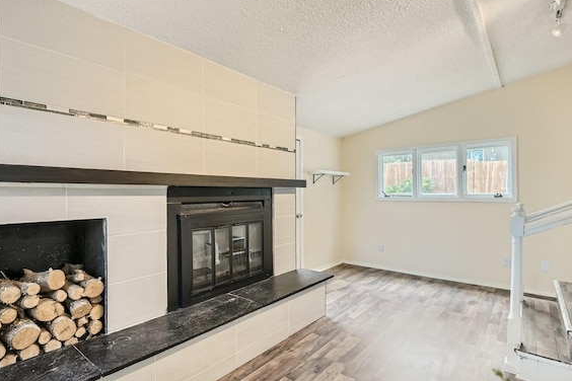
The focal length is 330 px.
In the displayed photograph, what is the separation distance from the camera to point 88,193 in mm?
1862

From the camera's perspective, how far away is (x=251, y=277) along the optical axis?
289cm

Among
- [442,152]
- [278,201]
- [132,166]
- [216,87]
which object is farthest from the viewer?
[442,152]

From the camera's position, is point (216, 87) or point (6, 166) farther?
point (216, 87)

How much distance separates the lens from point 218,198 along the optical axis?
2.63 m

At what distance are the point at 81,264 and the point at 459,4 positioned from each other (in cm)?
301

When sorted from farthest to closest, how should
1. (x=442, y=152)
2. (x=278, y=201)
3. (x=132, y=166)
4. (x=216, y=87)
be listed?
(x=442, y=152)
(x=278, y=201)
(x=216, y=87)
(x=132, y=166)

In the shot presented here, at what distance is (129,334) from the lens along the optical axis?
1.94m

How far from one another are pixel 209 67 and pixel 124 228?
1.34 m

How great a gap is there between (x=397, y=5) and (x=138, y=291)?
2.46 metres

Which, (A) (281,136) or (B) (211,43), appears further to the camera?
(A) (281,136)

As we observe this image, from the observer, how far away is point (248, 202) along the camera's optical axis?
115 inches

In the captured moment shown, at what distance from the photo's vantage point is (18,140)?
5.45 feet

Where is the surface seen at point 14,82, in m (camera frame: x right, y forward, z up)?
(-1.34, 1.65, 0.53)

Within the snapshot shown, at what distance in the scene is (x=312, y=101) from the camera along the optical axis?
11.9 ft

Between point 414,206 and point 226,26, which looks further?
point 414,206

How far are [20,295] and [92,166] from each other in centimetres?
76

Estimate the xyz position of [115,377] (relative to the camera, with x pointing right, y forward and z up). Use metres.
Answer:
(-0.85, 1.64, -0.93)

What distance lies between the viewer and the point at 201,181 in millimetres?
2346

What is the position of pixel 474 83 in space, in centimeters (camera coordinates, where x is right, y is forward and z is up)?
(212, 373, 121)

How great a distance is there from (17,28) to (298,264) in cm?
360

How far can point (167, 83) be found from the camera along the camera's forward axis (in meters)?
2.27

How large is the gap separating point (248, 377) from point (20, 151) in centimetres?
186
